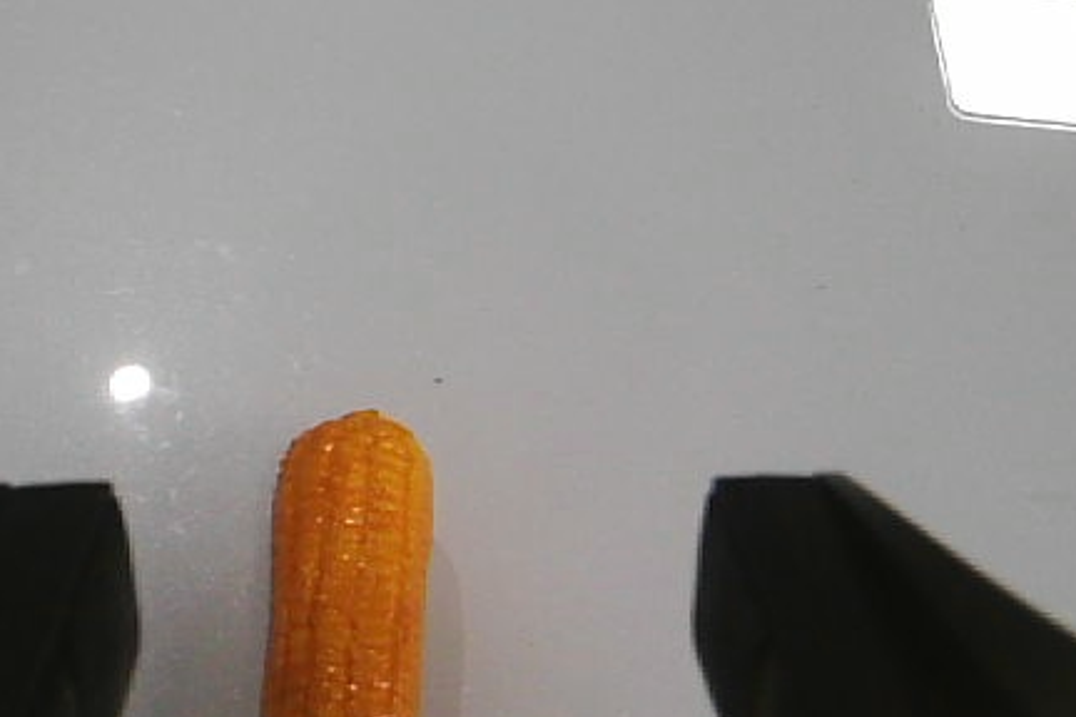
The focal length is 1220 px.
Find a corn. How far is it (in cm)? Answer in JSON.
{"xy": [352, 509], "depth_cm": 32.1}
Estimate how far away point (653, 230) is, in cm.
43.5
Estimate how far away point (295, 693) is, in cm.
29.9
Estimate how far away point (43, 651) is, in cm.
8.9
